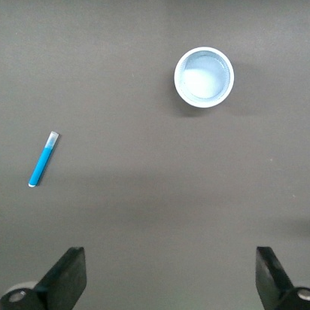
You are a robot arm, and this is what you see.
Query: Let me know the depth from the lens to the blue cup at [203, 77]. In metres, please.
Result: It's 0.526 m away.
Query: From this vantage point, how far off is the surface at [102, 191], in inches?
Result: About 24.5 in.
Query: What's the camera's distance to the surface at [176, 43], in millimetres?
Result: 528 mm from the camera.
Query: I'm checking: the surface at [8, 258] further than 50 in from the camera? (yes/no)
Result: no
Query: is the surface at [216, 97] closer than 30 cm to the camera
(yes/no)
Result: no
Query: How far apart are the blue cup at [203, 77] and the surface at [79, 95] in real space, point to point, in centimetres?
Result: About 24.4 cm, straight-line.
